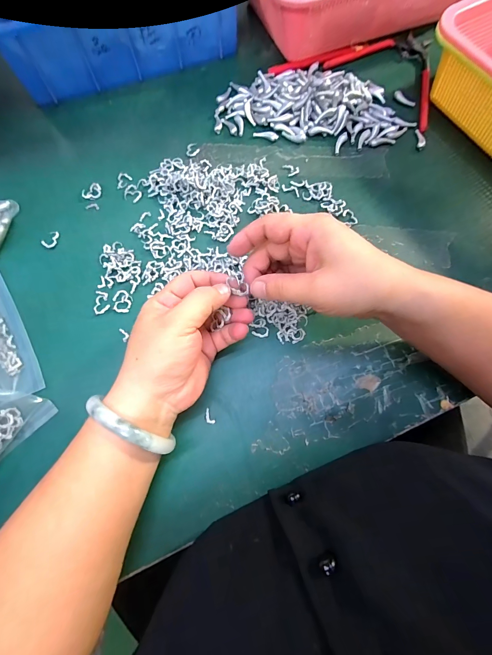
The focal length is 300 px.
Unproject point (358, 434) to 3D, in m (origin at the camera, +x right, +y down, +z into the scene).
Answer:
(0.095, 0.090, 0.253)

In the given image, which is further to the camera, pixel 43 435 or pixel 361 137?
pixel 361 137

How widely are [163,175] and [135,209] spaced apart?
5.0 centimetres

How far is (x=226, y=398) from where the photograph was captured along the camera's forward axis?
10.38 inches

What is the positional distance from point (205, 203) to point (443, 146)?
0.285 m

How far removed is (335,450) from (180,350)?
0.512 ft

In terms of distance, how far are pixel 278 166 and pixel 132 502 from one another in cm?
35.3

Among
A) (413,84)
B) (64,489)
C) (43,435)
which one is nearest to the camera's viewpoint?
(64,489)

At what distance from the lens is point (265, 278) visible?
22.3cm

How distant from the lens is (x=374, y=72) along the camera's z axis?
0.396 metres

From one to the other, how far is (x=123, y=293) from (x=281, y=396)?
18.1 centimetres

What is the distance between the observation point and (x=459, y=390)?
26.5cm

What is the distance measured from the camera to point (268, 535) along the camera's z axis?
0.178 meters

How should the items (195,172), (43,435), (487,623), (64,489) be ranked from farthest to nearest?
(195,172) > (43,435) > (64,489) > (487,623)

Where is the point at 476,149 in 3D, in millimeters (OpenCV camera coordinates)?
(265, -205, 345)

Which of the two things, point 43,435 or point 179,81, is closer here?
point 43,435

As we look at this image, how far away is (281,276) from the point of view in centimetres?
21.6

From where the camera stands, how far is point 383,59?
0.398 meters

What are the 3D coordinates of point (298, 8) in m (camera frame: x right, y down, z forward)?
(0.058, -0.349, 0.328)

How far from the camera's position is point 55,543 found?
169 millimetres

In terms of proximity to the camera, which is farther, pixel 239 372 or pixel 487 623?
pixel 239 372

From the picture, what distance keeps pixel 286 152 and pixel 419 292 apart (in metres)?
0.246

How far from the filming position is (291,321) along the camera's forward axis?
10.91 inches
